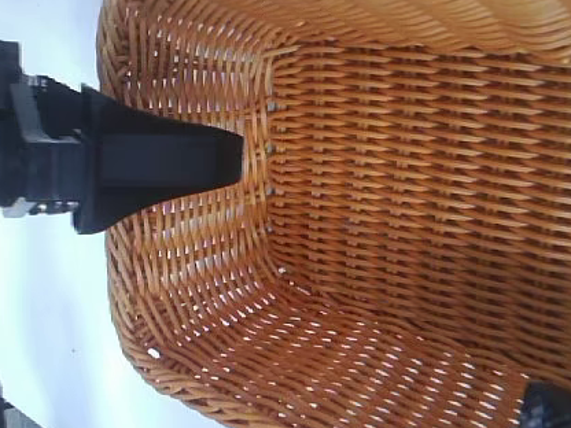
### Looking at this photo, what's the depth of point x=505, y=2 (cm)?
approximately 20.7 centimeters

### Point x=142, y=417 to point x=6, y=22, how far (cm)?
approximately 29.2 centimeters

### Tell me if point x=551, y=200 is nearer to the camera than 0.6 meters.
yes

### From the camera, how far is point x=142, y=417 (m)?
approximately 0.475 meters

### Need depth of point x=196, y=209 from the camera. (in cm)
approximately 32.9 centimeters

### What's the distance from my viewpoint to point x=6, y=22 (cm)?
approximately 48.9 centimeters

